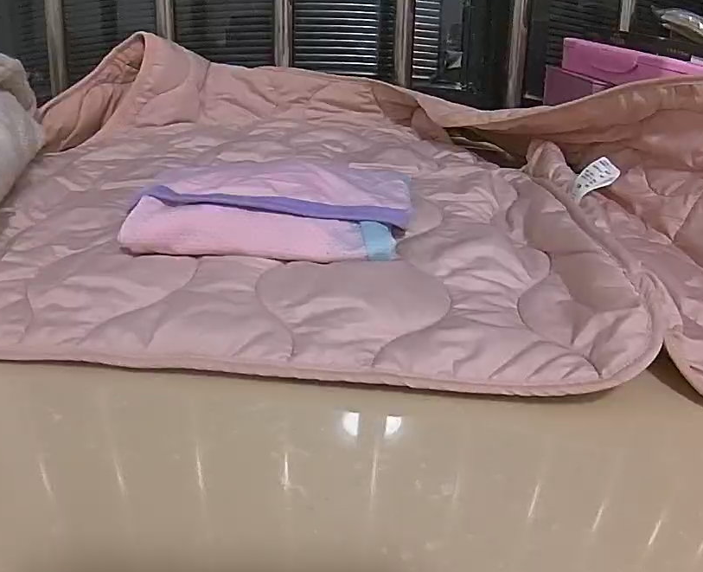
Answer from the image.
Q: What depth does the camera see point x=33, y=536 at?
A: Approximately 0.157m.
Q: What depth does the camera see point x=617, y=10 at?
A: Approximately 0.688m.
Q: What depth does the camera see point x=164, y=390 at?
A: Approximately 0.229m.
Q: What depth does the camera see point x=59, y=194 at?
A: Approximately 0.437m.
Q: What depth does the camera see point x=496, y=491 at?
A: Approximately 0.189m.
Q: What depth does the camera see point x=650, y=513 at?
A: Approximately 0.182m.
